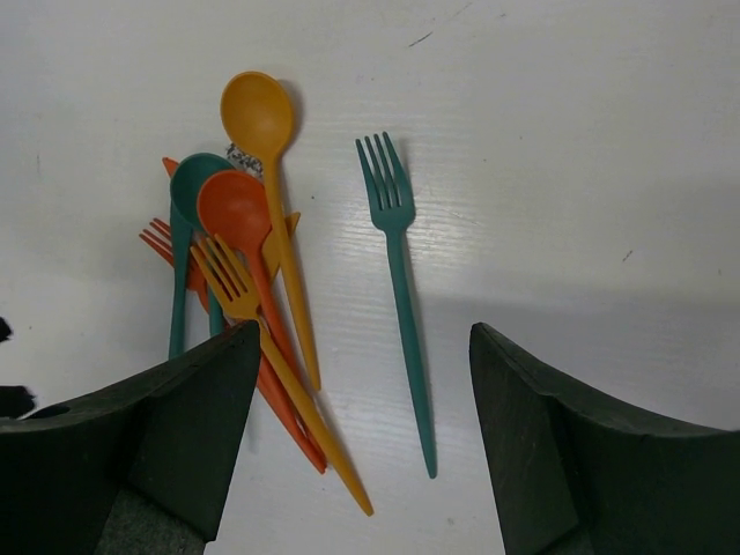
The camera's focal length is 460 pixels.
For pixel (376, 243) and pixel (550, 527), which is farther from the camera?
pixel (376, 243)
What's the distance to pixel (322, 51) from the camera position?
around 241 millimetres
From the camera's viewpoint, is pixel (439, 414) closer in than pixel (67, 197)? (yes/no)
yes
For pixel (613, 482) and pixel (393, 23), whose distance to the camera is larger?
pixel (393, 23)
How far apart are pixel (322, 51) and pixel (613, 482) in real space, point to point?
around 242 millimetres
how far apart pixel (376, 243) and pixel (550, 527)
around 175 millimetres
